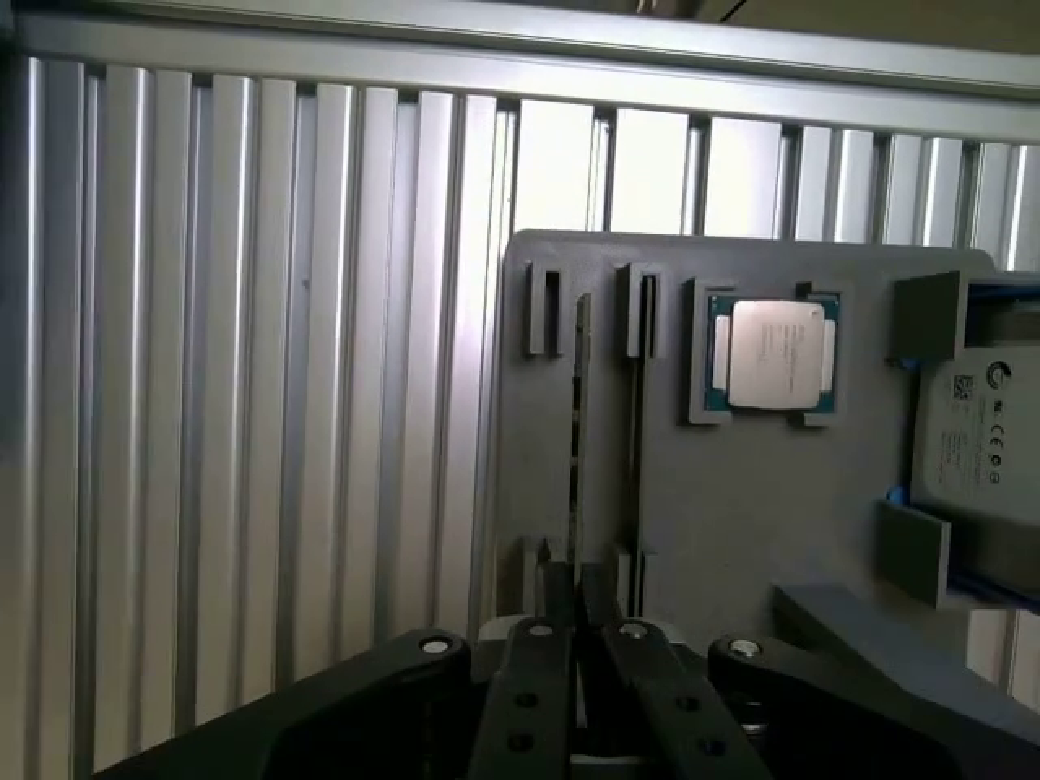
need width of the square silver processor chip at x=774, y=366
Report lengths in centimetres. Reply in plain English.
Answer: Edge to edge, the square silver processor chip at x=774, y=366 spans 4 cm.
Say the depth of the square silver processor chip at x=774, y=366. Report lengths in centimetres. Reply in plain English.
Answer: The square silver processor chip at x=774, y=366 sits 25 cm from the camera.
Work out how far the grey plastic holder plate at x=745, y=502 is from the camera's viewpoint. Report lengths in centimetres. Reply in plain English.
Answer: The camera is separated from the grey plastic holder plate at x=745, y=502 by 26 cm.
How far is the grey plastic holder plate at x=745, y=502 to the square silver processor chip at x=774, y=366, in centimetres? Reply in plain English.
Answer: A string stretched from the grey plastic holder plate at x=745, y=502 to the square silver processor chip at x=774, y=366 would measure 6 cm.
